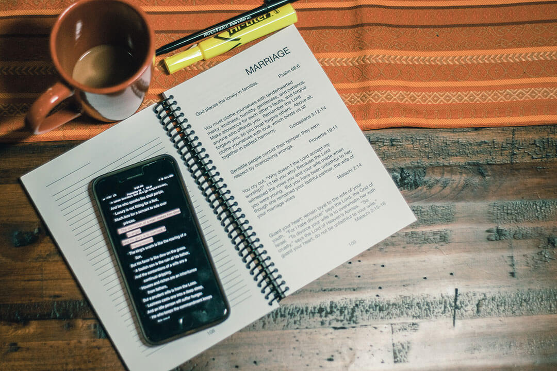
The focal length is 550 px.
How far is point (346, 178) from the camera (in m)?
0.493
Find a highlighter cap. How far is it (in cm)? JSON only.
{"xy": [183, 60], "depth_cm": 49.3}
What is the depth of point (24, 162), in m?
0.486
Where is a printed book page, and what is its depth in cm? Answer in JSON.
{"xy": [294, 156], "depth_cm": 49.3}
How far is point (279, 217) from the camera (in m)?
0.485
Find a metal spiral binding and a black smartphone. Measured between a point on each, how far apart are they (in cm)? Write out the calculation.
Metal spiral binding: pixel (220, 198), depth ≈ 48.4 cm
Black smartphone: pixel (161, 250), depth ≈ 47.1 cm
Difference across the image ≈ 6.6 cm
Depth difference = 48.4 − 47.1 = 1.3 cm
Straight-line distance = √(difference across the image² + depth difference²) = √(6.6² + 1.3²) = 6.7 cm
